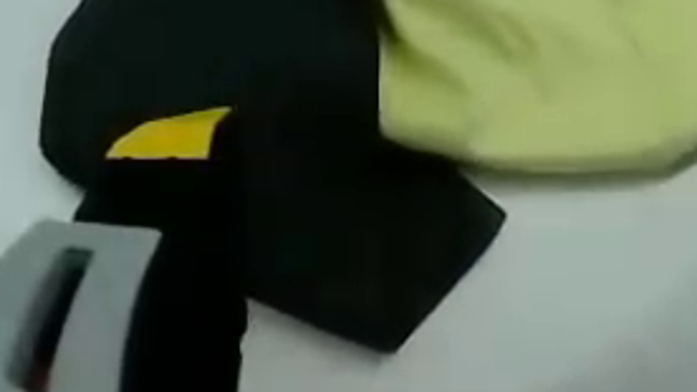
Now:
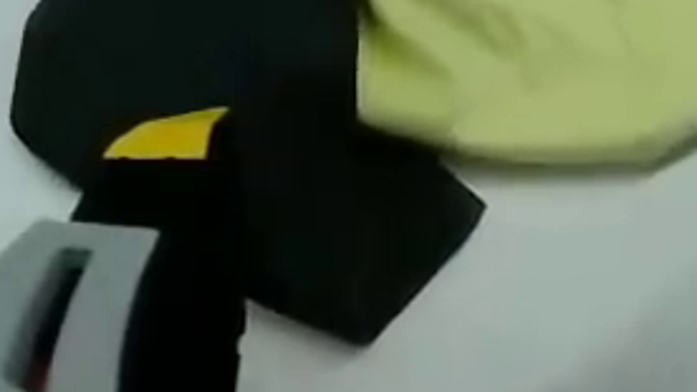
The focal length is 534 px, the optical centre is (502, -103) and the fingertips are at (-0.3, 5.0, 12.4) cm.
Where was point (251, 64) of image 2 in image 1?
[262, 73]
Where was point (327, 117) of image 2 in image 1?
[351, 134]
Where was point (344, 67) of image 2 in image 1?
[365, 83]
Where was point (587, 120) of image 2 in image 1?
[600, 128]
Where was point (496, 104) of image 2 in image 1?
[511, 115]
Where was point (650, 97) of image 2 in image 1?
[662, 103]
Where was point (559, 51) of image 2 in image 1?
[568, 57]
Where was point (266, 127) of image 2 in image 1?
[274, 134]
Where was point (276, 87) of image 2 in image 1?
[288, 96]
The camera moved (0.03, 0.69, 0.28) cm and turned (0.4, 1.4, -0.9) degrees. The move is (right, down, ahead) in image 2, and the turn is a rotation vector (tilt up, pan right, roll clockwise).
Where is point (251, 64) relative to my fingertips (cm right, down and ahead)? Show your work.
Match in image 1: (262, 73)
Lens distortion: too large to triangulate
Depth ≈ 14.3 cm
Right of the camera ≈ -7.6 cm
Down from the camera ≈ 5.1 cm
From the fingertips = (right, down, depth) - fingertips = (-7.6, 5.1, 14.3) - (-0.3, 5.0, 12.4) = (-7.3, 0.1, 1.9) cm
Between the fingers? no
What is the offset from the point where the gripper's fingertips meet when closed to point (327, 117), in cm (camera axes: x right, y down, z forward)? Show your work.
Match in image 1: (351, 134)
Lens distortion: too large to triangulate
Depth ≈ 14.4 cm
Right of the camera ≈ -5.3 cm
Down from the camera ≈ 6.6 cm
From the fingertips = (right, down, depth) - fingertips = (-5.3, 6.6, 14.4) - (-0.3, 5.0, 12.4) = (-5.0, 1.6, 2.0) cm
Between the fingers? no
